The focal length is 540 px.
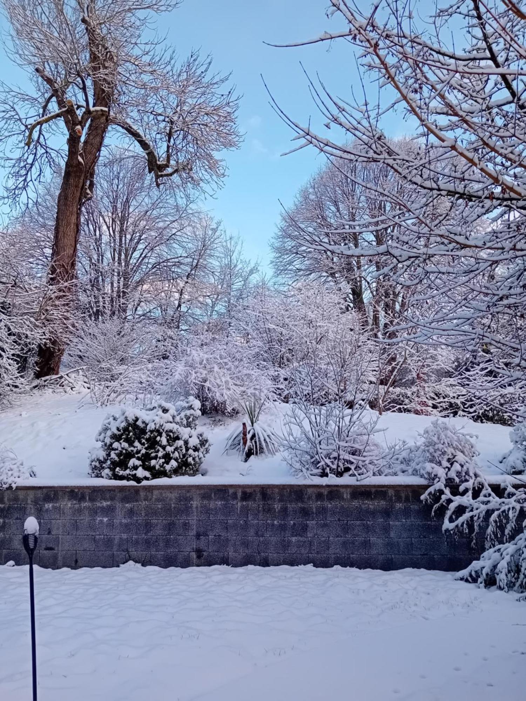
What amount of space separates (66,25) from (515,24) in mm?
10394

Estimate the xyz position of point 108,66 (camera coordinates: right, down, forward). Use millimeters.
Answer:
(-3269, -6009, 11438)

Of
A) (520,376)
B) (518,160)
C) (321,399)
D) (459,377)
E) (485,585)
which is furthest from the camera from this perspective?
(321,399)

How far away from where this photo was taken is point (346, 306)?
597 inches

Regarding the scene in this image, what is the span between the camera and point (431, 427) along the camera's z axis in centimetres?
695

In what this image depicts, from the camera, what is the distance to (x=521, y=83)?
3.18 metres

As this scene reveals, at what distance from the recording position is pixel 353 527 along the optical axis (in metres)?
6.43

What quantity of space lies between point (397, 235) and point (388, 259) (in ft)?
2.04

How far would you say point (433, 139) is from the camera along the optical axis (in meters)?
3.96

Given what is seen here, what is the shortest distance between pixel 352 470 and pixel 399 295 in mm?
4424

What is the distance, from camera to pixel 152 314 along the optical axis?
18562 mm

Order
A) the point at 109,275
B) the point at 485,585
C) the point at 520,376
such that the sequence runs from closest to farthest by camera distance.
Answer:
the point at 520,376 → the point at 485,585 → the point at 109,275

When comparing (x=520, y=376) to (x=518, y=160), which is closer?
(x=518, y=160)

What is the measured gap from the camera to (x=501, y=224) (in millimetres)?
3320

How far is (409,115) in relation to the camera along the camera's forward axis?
11.4ft

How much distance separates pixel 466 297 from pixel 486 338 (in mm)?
243

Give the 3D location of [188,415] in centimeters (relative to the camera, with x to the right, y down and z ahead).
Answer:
(-101, 89, 740)

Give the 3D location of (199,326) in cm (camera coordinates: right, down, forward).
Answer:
(-187, -72, 1603)

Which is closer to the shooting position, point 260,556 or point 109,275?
point 260,556

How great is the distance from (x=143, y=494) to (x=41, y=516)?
1.27 metres

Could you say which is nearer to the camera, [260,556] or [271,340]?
[260,556]

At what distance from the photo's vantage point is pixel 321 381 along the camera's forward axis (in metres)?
7.86

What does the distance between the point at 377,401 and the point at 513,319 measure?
29.0 feet
